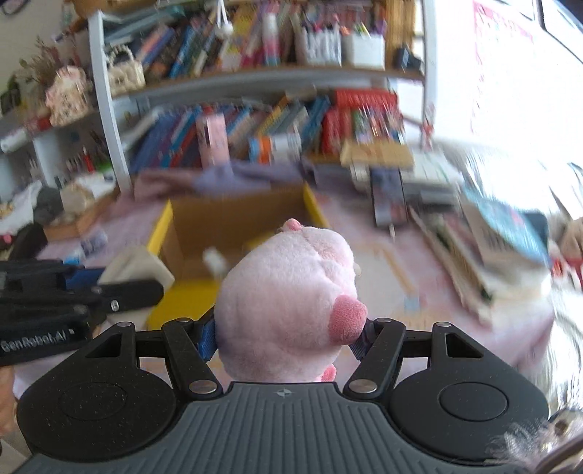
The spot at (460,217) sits 471 mm from the camera.
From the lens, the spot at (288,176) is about 714 mm away.
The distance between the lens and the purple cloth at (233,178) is 681 mm.
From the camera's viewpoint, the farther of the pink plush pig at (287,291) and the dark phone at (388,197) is the dark phone.
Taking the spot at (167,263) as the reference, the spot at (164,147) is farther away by 385 mm.
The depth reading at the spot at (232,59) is 643 mm.
